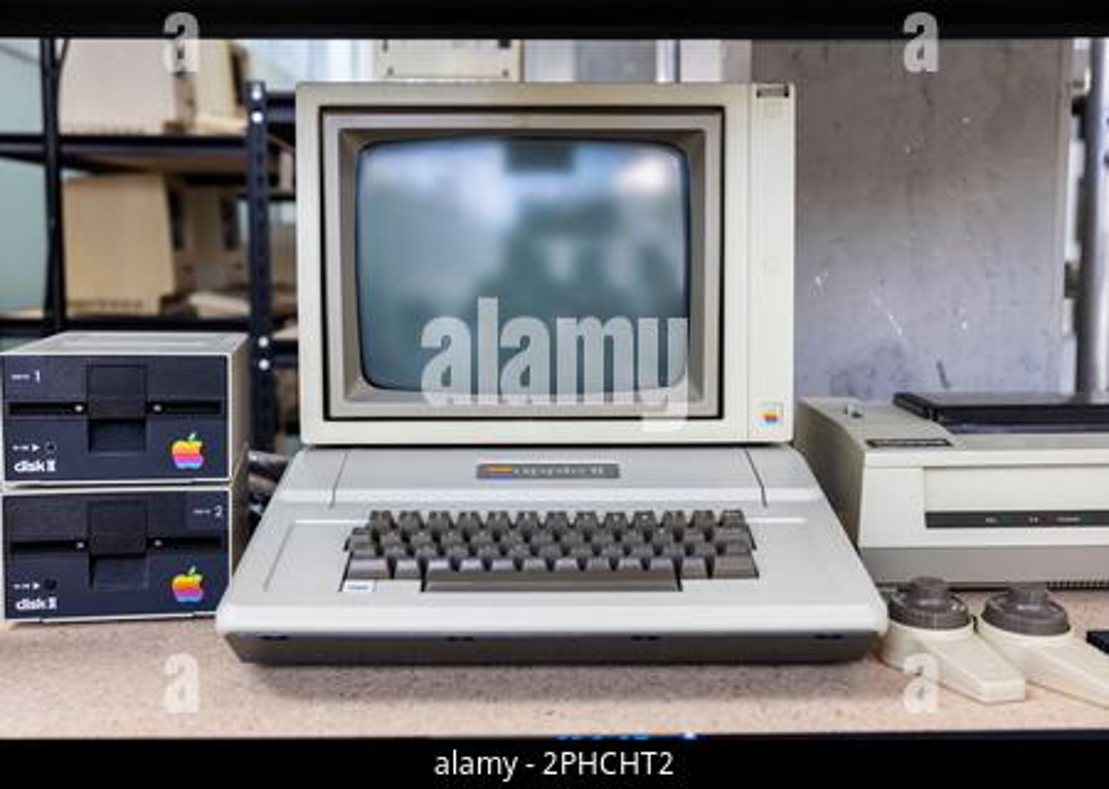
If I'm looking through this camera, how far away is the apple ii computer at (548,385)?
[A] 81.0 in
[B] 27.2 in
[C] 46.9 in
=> [C] 46.9 in
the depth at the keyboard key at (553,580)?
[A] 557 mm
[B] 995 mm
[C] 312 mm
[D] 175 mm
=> [B] 995 mm
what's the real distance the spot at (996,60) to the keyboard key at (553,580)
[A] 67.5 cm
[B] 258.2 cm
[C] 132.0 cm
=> [A] 67.5 cm
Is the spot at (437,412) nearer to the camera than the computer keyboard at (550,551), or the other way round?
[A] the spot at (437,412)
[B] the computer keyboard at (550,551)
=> [B] the computer keyboard at (550,551)
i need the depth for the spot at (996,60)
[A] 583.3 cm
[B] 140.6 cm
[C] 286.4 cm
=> [B] 140.6 cm
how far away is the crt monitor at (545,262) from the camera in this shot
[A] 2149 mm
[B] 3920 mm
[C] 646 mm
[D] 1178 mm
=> [D] 1178 mm
